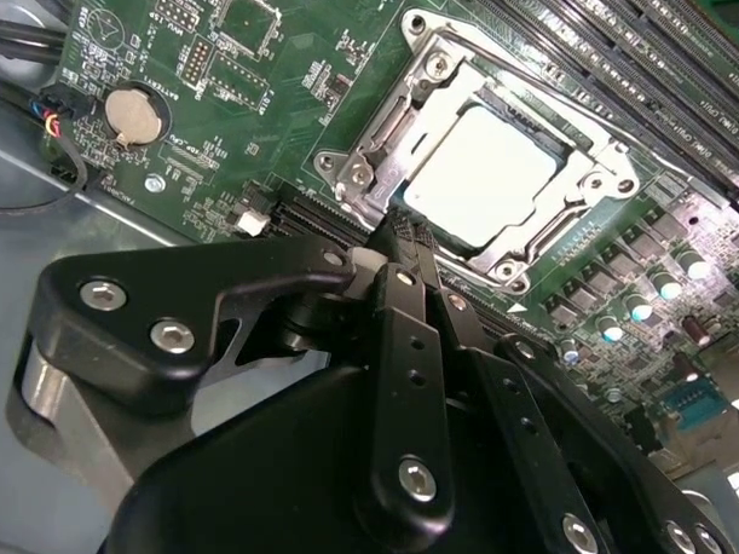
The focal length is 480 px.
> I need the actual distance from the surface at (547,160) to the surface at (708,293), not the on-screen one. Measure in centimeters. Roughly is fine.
10 cm
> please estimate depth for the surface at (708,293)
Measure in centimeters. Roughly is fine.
20 cm
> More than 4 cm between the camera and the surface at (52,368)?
Yes
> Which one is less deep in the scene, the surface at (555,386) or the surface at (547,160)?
The surface at (555,386)
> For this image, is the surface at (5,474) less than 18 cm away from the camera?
Yes
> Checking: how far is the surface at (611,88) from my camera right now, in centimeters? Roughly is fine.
15 cm
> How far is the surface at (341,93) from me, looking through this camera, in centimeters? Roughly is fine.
16 cm
